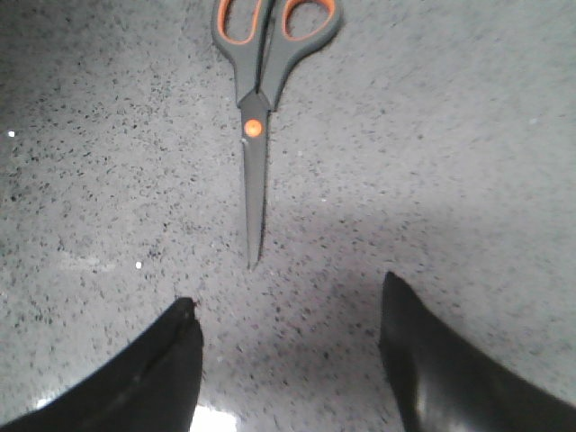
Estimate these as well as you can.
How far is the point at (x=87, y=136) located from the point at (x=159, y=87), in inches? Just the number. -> 2.0
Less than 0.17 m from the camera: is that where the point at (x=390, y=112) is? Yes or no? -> no
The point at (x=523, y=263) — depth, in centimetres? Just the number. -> 24.9
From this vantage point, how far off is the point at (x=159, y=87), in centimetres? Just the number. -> 26.6
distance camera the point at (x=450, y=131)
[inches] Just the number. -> 10.6
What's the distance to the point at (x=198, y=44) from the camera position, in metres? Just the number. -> 0.278
